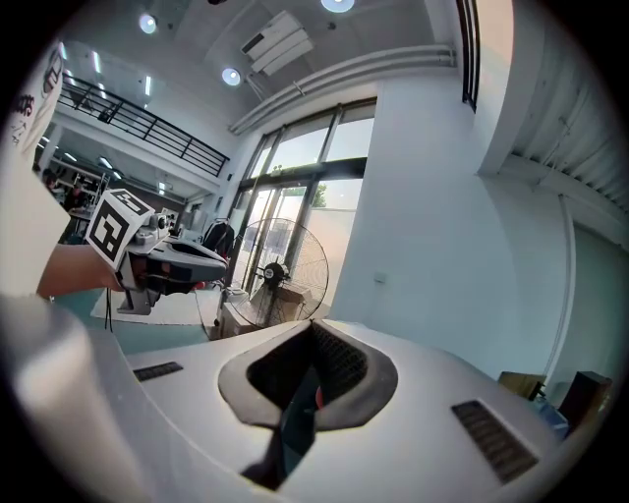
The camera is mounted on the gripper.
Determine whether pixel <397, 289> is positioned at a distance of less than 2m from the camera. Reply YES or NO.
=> YES
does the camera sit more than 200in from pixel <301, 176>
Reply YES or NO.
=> NO
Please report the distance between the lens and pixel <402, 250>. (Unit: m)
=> roughly 1.192m
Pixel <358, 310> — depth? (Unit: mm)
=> roughly 1284mm
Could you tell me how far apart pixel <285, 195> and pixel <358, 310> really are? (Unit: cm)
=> roughly 231.3cm
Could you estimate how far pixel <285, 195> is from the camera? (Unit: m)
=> roughly 2.667m
